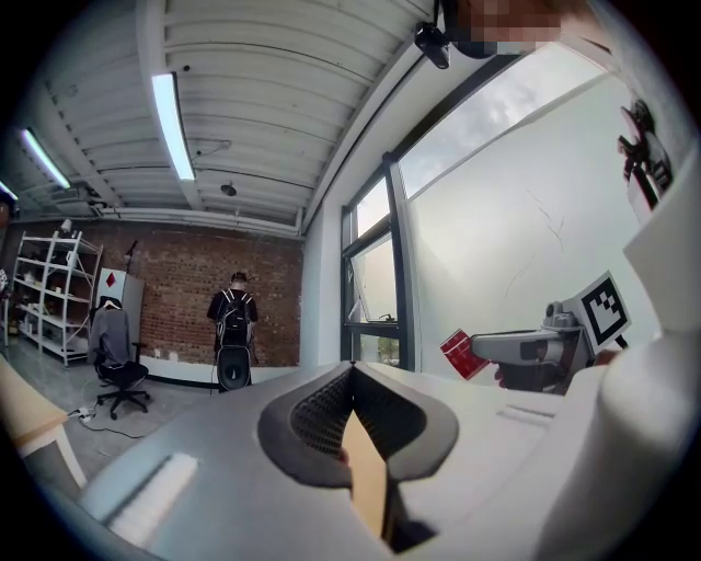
Q1. How much farther into the scene does the surface at (305, 296) lie than the surface at (256, 168)? [m]
A1. approximately 0.8 meters

